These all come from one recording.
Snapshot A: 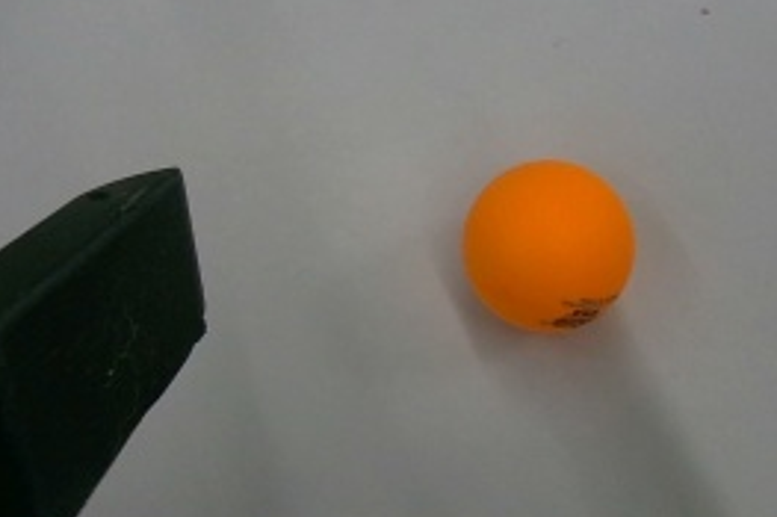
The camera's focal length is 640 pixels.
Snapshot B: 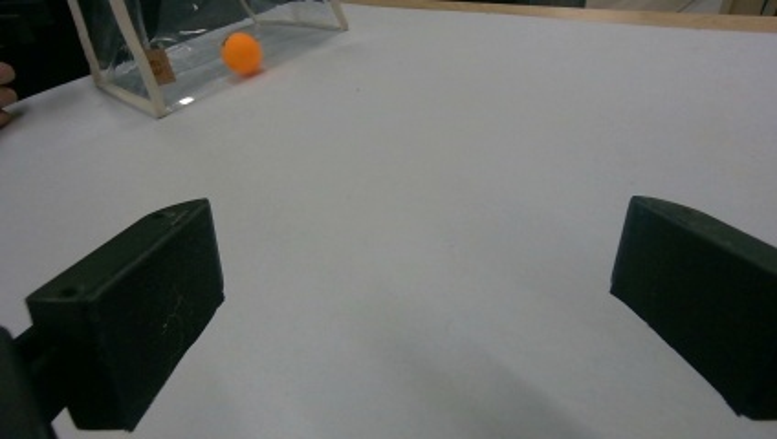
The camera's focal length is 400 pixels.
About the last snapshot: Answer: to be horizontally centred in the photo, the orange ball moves right.
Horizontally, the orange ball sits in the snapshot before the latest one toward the right.
